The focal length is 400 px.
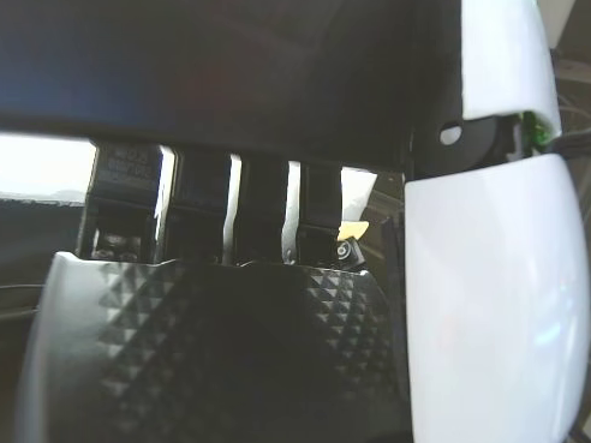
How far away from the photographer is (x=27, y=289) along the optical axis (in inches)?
22.83

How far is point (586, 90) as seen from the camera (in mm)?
1860

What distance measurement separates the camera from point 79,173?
42.5 cm

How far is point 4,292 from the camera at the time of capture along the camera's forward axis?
562mm

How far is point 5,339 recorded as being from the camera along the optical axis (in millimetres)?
547
